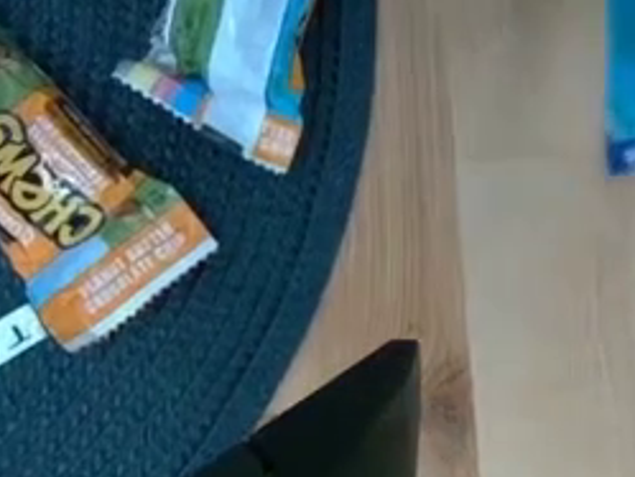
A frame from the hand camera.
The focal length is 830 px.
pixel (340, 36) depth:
20.8 centimetres
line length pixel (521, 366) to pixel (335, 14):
10.1 centimetres
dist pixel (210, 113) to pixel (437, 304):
7.2 centimetres
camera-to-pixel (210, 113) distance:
19.5 centimetres
